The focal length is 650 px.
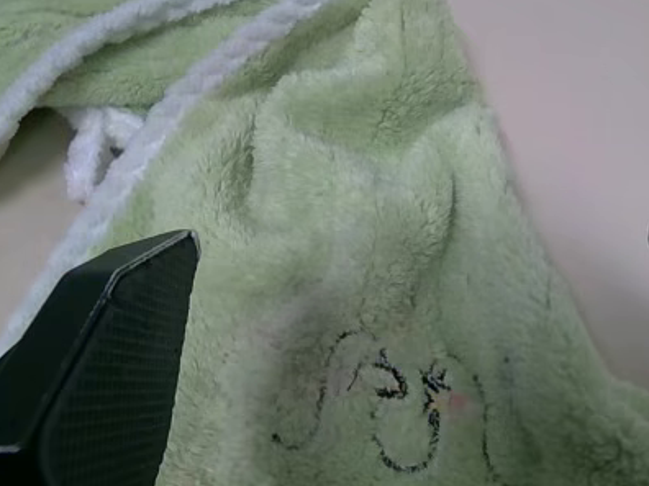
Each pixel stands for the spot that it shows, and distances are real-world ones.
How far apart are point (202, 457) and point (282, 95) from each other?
93mm

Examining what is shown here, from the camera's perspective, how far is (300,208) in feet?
0.525

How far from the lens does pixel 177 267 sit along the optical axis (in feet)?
0.316

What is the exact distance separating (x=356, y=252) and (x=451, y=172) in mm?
36

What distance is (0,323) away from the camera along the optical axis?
0.533 feet

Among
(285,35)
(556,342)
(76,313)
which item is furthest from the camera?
(285,35)

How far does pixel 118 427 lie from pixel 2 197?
135mm

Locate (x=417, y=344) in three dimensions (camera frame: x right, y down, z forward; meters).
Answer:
(0.021, 0.023, 0.146)

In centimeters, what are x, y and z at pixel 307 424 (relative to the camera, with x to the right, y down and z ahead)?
(-0.3, 3.7, 13.6)

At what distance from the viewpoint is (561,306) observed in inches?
5.48

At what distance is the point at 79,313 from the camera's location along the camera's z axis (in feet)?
0.231

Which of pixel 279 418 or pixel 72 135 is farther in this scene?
pixel 72 135

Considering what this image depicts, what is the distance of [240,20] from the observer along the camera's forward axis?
0.194m

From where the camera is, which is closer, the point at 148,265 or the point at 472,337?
the point at 148,265

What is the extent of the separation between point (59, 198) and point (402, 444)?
116 mm

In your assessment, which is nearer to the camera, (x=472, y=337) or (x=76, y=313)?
(x=76, y=313)

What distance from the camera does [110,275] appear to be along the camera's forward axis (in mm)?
77

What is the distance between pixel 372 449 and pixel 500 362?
0.108 ft

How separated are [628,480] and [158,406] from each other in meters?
0.084

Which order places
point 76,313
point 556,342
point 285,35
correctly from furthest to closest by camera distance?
point 285,35
point 556,342
point 76,313

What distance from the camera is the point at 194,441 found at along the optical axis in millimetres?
137

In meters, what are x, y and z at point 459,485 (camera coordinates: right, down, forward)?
(0.027, 0.048, 0.129)

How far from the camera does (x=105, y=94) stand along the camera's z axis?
0.616 ft
